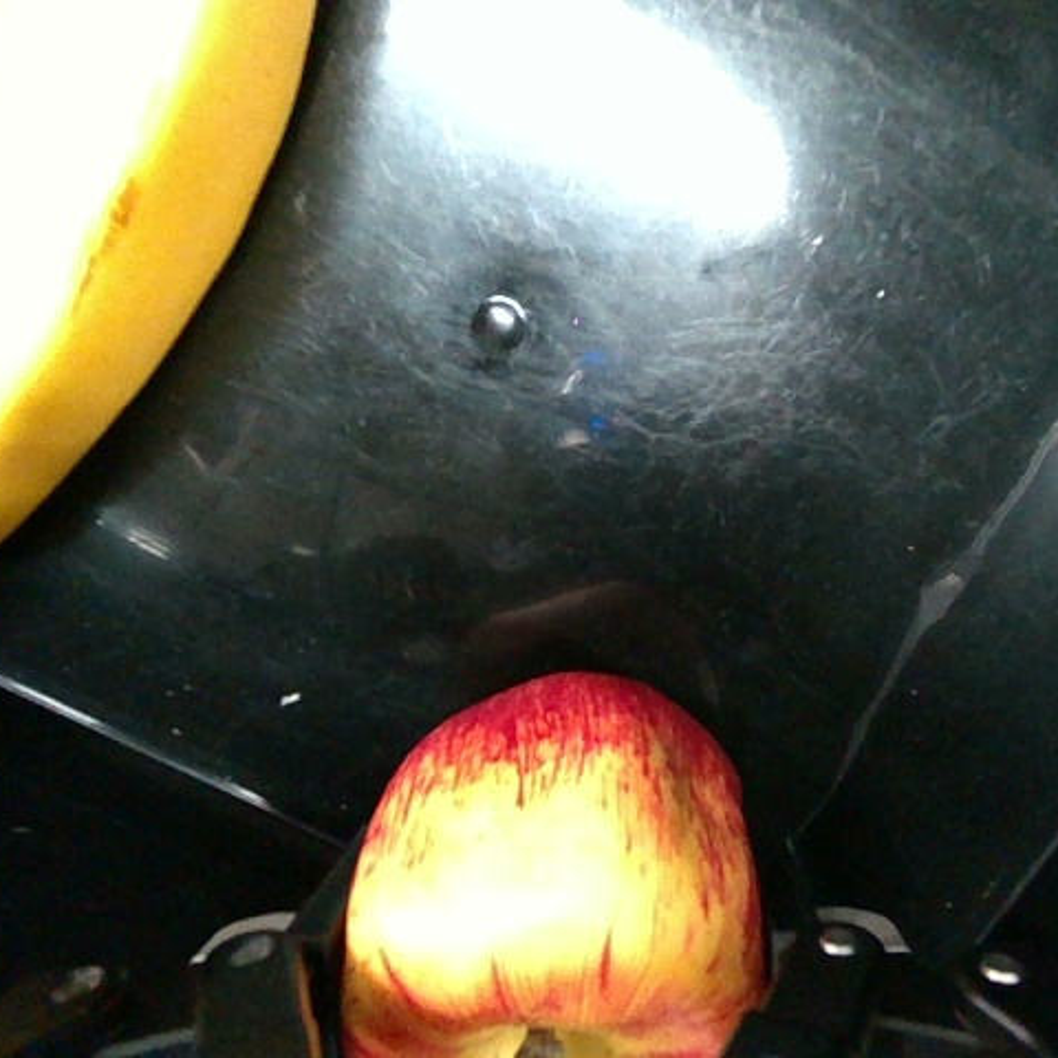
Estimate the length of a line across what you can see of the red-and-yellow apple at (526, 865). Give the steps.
True span ~ 5.6 cm
Edge pixels: (355, 865), (752, 865)
Span in the image = 752 - 355 = 397 px
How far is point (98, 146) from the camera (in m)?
0.108
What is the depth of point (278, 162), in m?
0.142
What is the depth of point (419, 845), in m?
0.113
